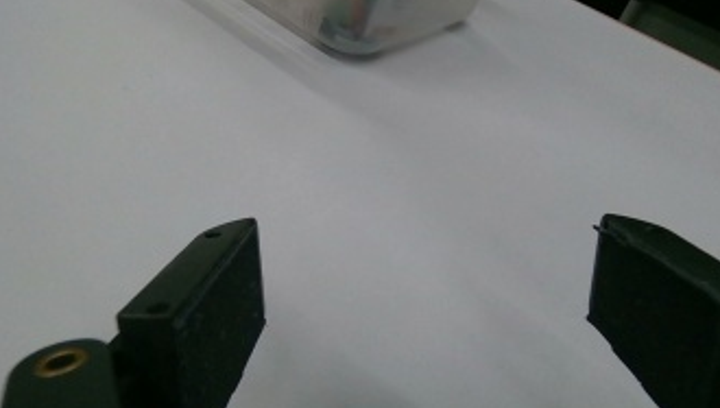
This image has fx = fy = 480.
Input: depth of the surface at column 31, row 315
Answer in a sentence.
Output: The camera is separated from the surface at column 31, row 315 by 129 millimetres.
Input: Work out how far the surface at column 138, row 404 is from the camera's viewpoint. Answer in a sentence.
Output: Looking through the camera, the surface at column 138, row 404 is about 67 millimetres away.
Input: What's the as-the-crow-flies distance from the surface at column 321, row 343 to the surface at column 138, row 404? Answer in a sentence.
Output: distance from the surface at column 321, row 343 to the surface at column 138, row 404 is roughly 74 millimetres
